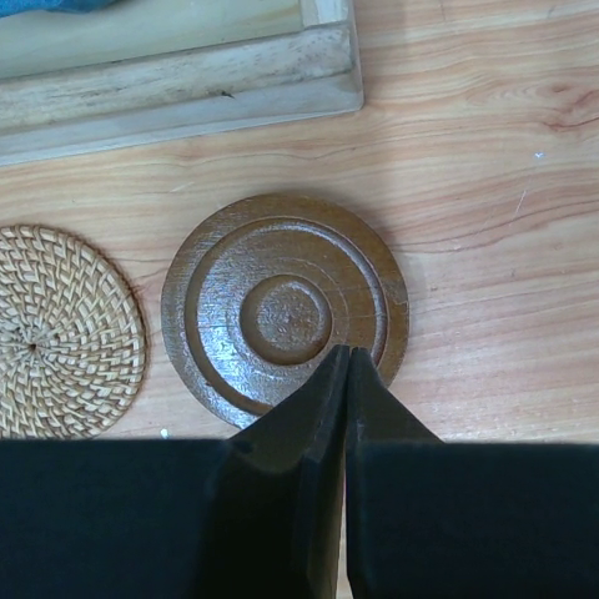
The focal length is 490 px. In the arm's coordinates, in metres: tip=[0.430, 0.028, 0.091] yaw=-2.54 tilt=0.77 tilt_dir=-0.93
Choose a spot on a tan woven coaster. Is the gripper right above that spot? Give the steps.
Tan woven coaster: pixel (59, 327)
Going straight down, the gripper lands at: (361, 326)
Gap right in the image ≈ -0.141 m
Gap up in the image ≈ -0.002 m
Image right, in the arm's axes = (cos(yaw), sin(yaw)) = (cos(-2.54), sin(-2.54)) = (-0.824, -0.566)
Image up, in the arm's axes = (-sin(yaw), cos(yaw)) = (0.566, -0.824)
Move = gap right × image right + gap up × image up = -0.141 × (-0.824, -0.566) + (-0.002) × (0.566, -0.824) = (0.115, 0.081) m
Goal = tip + move = (0.430, 0.028) + (0.115, 0.081) = (0.545, 0.109) m
Distance to move = √(0.115² + 0.081²) = 0.141 m
Lined up (within 0.02 m)? 0.141 ≥ 0.02, so no
